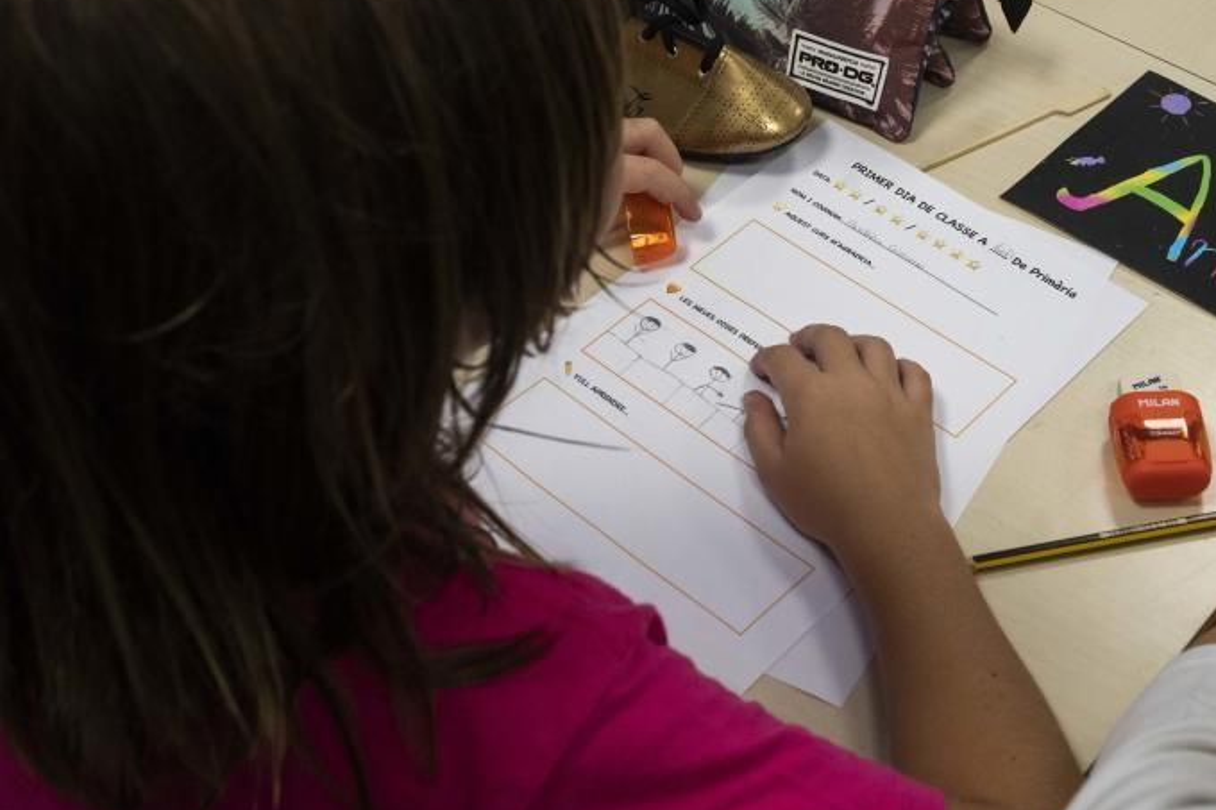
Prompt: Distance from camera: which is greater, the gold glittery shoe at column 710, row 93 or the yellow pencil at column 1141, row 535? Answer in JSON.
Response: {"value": "gold glittery shoe"}

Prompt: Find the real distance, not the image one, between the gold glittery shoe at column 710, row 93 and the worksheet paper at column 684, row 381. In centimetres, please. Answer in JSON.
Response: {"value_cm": 16.2}

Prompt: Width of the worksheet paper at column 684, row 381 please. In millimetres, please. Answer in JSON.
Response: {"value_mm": 175}

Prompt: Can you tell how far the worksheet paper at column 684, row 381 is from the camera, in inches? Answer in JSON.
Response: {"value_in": 39.7}

